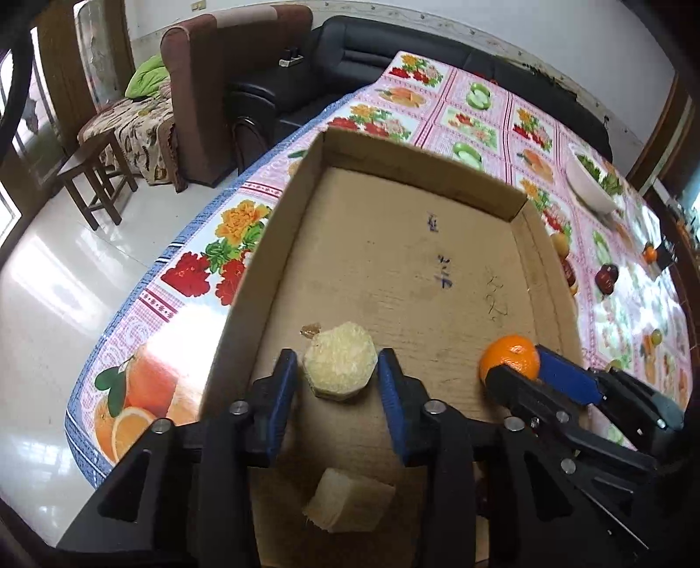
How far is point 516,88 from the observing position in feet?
2.782

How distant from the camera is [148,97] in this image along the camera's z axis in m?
1.276

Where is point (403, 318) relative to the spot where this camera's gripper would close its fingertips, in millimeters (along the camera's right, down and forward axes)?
(40, -16, 26)

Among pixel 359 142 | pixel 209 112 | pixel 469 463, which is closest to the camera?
pixel 469 463

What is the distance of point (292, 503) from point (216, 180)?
4.932ft

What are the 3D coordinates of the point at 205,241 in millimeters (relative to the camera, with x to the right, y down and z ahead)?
(-94, -32, 175)

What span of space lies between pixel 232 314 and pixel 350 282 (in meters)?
0.079

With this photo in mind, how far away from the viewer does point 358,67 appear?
105.9 cm

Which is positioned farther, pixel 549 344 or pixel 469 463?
pixel 549 344

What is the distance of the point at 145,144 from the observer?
1.071 m

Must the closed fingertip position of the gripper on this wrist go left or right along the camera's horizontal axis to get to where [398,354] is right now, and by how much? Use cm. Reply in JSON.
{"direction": "right", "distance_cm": 3.5}

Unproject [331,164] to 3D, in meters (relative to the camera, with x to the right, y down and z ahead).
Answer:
(-0.005, -0.108, 0.221)

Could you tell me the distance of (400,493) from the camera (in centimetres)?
10.5

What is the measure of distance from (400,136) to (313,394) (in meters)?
0.293

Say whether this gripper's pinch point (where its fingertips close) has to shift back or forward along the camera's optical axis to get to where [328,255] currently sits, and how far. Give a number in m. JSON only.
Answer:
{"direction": "forward", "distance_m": 0.044}

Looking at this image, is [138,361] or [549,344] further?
[549,344]

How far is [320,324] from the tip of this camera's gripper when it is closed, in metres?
0.025

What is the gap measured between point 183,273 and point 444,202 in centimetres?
21.8

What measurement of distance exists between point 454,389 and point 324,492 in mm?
92

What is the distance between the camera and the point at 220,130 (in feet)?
3.528

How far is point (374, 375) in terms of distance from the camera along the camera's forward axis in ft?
0.449

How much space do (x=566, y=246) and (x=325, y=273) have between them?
249 mm

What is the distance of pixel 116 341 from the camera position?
12.8 cm

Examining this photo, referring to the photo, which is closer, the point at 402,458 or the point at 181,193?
the point at 402,458

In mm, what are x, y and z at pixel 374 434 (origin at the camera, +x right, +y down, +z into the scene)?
(19, 76, 122)

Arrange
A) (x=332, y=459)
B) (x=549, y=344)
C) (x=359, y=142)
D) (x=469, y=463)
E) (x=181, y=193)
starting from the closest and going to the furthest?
(x=469, y=463)
(x=332, y=459)
(x=549, y=344)
(x=359, y=142)
(x=181, y=193)

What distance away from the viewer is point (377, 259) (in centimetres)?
17.7
